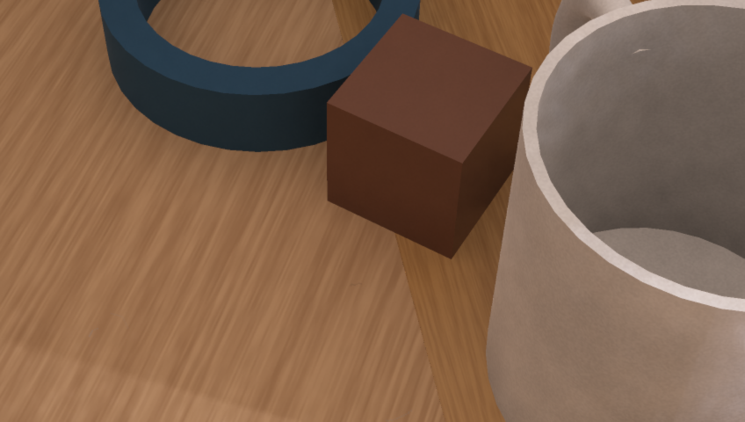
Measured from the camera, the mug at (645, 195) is 365 millimeters away.
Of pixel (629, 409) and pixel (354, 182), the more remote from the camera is pixel (354, 182).
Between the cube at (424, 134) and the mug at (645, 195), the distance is 65 millimeters.
